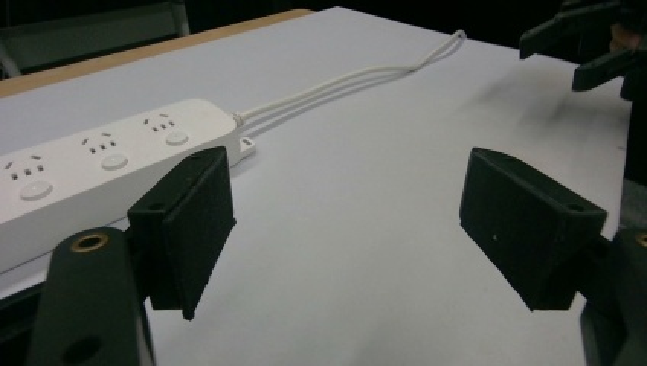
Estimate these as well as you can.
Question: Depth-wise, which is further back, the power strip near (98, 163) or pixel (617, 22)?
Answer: pixel (617, 22)

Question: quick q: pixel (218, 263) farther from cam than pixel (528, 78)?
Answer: nope

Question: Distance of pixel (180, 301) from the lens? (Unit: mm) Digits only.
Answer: 77

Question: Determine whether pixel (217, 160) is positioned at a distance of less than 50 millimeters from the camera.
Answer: nope

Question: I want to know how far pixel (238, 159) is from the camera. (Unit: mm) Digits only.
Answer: 265

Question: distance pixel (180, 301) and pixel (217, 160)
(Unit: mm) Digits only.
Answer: 40

